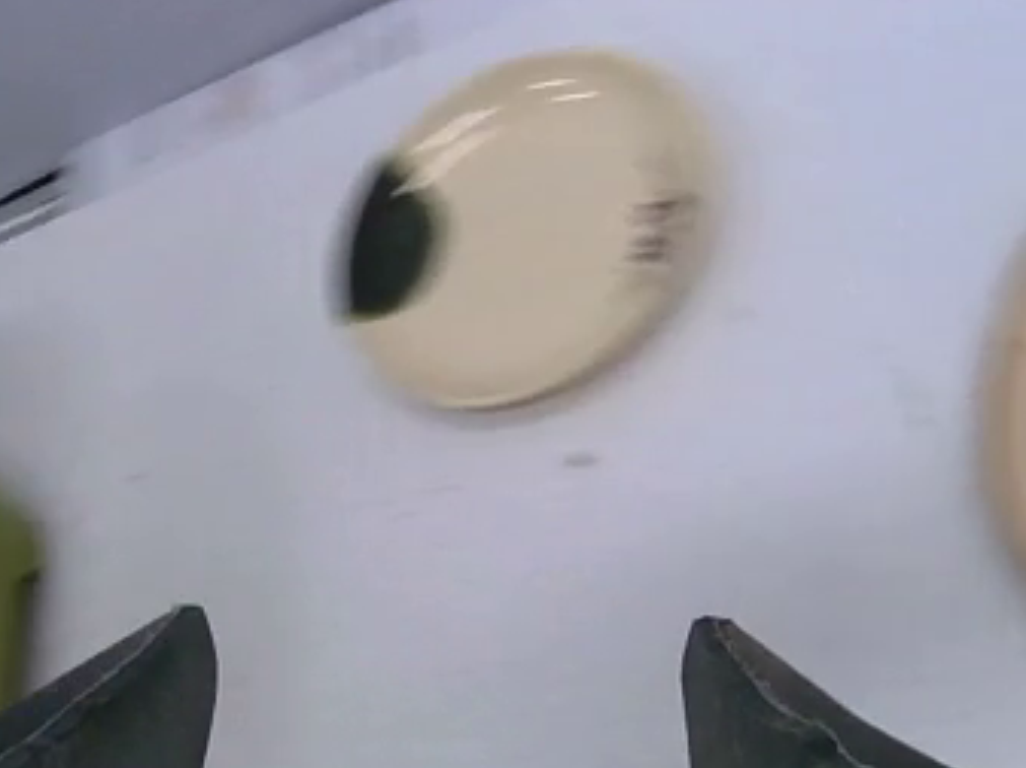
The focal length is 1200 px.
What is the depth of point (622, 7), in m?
0.49
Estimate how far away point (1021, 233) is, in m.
0.38
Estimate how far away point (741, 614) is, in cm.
37.1
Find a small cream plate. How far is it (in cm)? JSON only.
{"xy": [528, 236], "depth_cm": 46.2}
